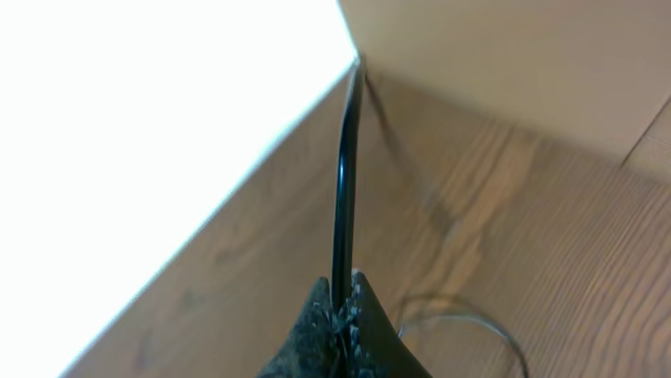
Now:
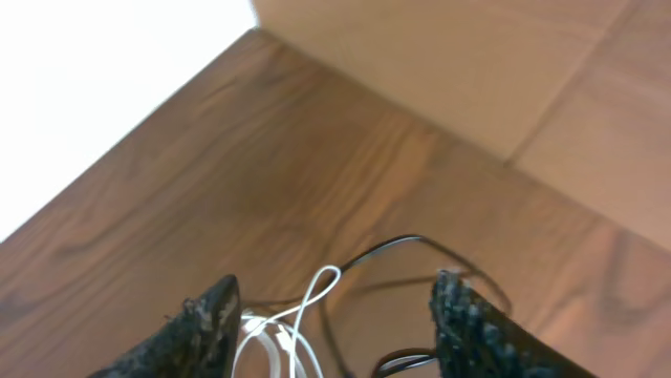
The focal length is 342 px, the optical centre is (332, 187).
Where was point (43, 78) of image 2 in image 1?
[211, 124]
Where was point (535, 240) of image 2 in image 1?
[662, 238]
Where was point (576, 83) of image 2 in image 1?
out of view
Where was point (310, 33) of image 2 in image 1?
[408, 62]
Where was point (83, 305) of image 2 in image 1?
[240, 297]
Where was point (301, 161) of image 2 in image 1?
[408, 174]
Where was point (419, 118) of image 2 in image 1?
[519, 126]
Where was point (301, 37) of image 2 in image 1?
[399, 66]
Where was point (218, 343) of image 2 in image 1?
on the gripper
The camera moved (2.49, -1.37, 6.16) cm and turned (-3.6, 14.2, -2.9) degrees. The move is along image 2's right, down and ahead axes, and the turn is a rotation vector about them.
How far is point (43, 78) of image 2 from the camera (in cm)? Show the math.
In image 1: (211, 124)
Lens distortion: small
Corrected for the turn = (211, 124) rotated by (3.6, -14.2, 2.9) degrees = (106, 82)
Parallax in x = 106 - 43 = 63 px
Pixels from centre = 106 - 332 = -226 px
Depth = (focal length * move right - pixels from centre * move ahead) / parallax = (342 * 2.49 - (-226) * 6.16) / 63 = (851.58 - (-1392.16)) / 63 = 2243.74 / 63 = 35.6 cm
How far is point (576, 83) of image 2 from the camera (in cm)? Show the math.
In image 1: out of view, so can't triangulate
Estimated depth: about 26.6 cm
